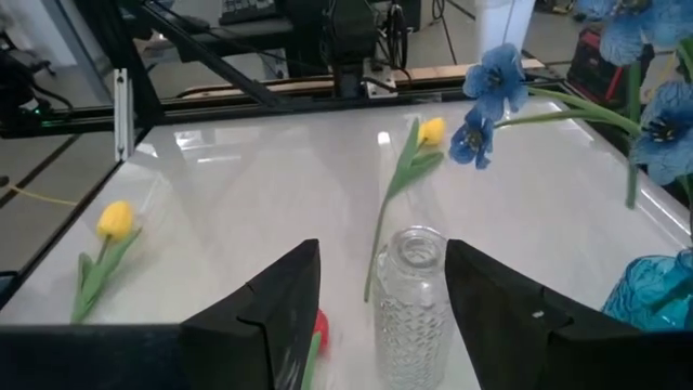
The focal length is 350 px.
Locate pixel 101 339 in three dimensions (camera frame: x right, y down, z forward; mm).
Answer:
(-25, 14, 34)

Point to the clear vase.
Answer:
[412,293]

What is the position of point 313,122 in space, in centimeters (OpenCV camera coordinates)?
(-6.4, -12.5, 59.8)

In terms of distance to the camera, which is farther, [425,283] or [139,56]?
[139,56]

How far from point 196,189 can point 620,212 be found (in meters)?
0.52

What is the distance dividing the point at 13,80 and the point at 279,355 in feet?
2.67

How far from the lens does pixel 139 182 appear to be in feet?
1.64

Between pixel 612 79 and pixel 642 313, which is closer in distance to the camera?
pixel 642 313

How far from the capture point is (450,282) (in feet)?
0.33

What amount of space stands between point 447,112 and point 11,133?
785 mm

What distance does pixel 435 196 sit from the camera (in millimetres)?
432

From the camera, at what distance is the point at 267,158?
525mm

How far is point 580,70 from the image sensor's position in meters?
2.30

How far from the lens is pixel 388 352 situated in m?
0.23

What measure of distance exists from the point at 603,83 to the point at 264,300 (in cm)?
266.5

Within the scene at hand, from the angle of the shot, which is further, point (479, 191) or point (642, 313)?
point (479, 191)

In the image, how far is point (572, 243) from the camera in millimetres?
360

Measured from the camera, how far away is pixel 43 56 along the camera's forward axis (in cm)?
324.7
